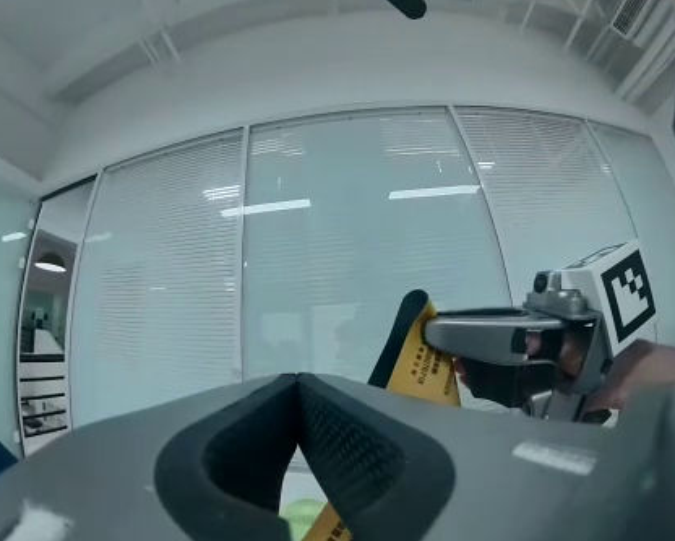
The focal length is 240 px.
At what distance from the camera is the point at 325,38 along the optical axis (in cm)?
131.5

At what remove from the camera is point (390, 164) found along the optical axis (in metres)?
1.056

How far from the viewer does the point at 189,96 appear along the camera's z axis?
1.223m

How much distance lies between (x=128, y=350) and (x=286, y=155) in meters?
1.201

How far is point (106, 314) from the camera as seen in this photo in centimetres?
90.6

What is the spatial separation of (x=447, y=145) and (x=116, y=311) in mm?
1823

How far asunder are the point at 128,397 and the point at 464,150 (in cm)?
197.8

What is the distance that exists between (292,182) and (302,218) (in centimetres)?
18.9

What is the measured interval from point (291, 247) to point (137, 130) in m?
1.451

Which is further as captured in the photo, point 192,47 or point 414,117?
point 192,47

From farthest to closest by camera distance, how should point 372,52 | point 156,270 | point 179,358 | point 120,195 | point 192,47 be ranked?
point 192,47
point 372,52
point 120,195
point 156,270
point 179,358

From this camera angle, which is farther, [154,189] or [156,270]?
[154,189]

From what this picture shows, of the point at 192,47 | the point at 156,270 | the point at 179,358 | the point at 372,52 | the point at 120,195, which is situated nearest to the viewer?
the point at 179,358

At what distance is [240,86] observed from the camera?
3.981 feet

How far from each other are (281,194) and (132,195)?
91.5 centimetres

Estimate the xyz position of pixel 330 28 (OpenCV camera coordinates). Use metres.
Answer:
(0.008, -1.789, 1.349)

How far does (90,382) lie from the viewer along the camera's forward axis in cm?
82.2

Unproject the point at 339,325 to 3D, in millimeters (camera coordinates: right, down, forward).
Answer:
(11, 204, 900)

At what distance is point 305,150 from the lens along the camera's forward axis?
1.085 m

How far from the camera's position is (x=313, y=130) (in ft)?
3.654

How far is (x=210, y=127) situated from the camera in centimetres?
114.0

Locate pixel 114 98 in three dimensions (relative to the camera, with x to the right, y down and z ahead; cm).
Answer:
(-190.5, -151.0, 131.1)
